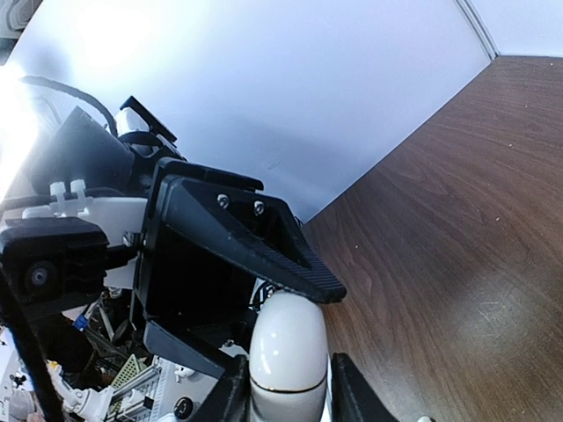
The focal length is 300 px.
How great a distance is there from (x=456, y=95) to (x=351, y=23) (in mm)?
301

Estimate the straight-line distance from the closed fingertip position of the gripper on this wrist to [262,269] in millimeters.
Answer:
36

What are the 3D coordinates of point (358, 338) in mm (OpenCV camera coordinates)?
(96, 171, 360)

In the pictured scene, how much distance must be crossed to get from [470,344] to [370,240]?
26.4 cm

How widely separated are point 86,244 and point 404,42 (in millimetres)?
751

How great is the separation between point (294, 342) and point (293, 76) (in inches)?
25.59

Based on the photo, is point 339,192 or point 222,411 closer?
point 222,411

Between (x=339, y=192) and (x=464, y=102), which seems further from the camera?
(x=339, y=192)

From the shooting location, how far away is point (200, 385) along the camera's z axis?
0.512 meters

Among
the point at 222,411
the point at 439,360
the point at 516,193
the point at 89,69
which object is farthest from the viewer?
the point at 89,69

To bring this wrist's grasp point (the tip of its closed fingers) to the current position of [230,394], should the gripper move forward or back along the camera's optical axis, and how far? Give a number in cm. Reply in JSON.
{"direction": "back", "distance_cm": 2.6}

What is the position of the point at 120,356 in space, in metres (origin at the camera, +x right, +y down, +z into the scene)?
(-1.809, 1.621, 2.663)

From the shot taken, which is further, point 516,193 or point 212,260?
point 516,193

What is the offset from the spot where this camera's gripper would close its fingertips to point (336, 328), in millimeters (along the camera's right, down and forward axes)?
(71, 117, 310)

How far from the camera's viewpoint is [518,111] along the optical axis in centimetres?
40.2

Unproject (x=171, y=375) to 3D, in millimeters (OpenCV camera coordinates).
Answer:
(-279, 407, 614)

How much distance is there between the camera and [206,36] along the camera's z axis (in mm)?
575

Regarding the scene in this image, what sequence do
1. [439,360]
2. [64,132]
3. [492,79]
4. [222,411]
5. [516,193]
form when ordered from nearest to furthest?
[222,411]
[64,132]
[439,360]
[516,193]
[492,79]

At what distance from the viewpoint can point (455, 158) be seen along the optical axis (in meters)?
0.465

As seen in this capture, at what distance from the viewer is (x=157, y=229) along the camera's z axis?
127 mm

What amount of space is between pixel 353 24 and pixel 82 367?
284.1cm

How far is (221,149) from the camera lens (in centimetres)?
68.6

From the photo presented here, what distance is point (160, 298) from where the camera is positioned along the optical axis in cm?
13.6

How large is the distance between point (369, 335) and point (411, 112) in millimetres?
560

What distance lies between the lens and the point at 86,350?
2024mm

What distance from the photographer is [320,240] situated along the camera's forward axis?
2.001 feet

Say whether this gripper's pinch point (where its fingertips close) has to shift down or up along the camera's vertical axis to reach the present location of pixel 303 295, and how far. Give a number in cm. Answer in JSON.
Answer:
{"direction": "up", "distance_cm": 2.7}
